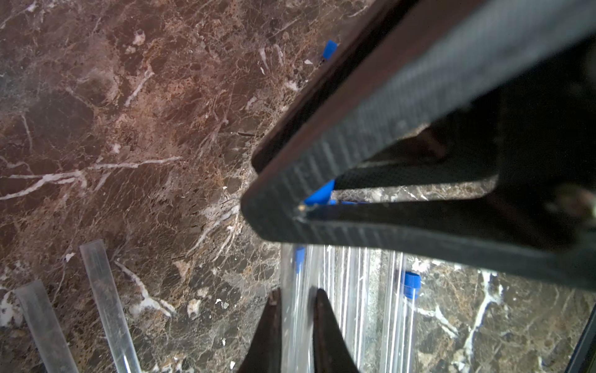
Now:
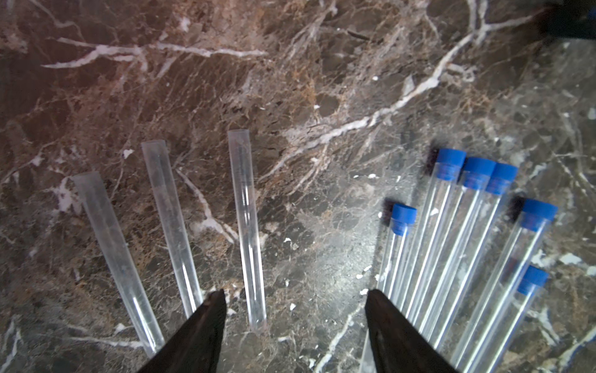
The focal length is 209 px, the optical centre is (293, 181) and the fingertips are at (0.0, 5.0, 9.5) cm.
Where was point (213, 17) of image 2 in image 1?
[138, 140]
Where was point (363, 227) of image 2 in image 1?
[279, 274]
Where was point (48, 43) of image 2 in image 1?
[1, 181]
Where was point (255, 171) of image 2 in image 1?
[183, 247]
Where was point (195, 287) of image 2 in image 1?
[136, 371]
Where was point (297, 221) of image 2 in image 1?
[224, 282]
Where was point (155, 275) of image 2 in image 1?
[97, 369]
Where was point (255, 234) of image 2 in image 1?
[189, 302]
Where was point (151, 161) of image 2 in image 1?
[90, 259]
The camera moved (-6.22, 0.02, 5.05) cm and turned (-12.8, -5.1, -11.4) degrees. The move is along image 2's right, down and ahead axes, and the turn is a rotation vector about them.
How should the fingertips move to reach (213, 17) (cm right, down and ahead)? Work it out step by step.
Match in image 1: (138, 140)
Lens distortion: small, but non-square pixels can throw off triangulation
Depth by eye: about 15.3 cm
Right of the camera: about -5.8 cm
Down from the camera: about -11.2 cm
From the fingertips = (right, down, depth) - fingertips = (-5.8, -11.2, 15.3) - (0.0, 5.0, 9.5) = (-5.8, -16.2, 5.8) cm
Would closing now pinch that exact spot? no
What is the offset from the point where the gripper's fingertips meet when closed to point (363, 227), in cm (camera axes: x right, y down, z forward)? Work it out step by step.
Match in image 1: (279, 274)
Lens distortion: small
Without the rotation = (279, 274) rotated by (12.8, 5.1, 11.4) degrees = (286, 220)
Parallax in x = 286 - 363 = -77 px
Pixels from centre = 286 - 293 = -7 px
Depth = (focal length * move right - pixels from centre * move ahead) / parallax = (209 * (-6.22) - (-7) * 5.05) / (-77) = (-1299.98 - (-35.35)) / (-77) = -1264.63 / (-77) = 16.4 cm
Right of the camera: about 5.5 cm
Down from the camera: about 3.4 cm
From the fingertips = (right, down, depth) - fingertips = (5.5, 3.4, 16.4) - (0.0, 5.0, 9.5) = (5.5, -1.6, 6.9) cm
Would closing now pinch that exact spot? no
